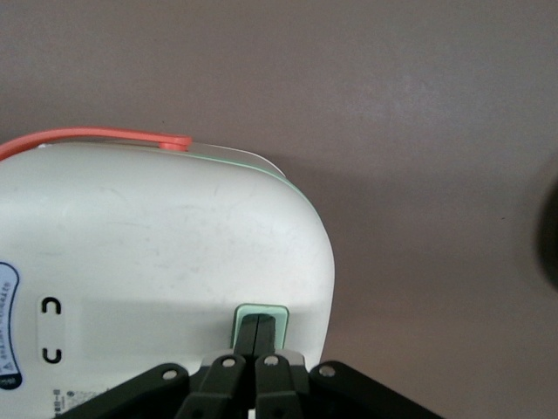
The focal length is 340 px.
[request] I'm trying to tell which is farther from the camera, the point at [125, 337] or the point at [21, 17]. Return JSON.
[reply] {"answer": "point at [21, 17]"}
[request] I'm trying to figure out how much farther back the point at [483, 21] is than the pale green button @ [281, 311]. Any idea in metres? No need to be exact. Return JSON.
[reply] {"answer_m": 0.15}
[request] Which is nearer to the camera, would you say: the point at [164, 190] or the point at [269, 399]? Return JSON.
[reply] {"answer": "point at [269, 399]"}
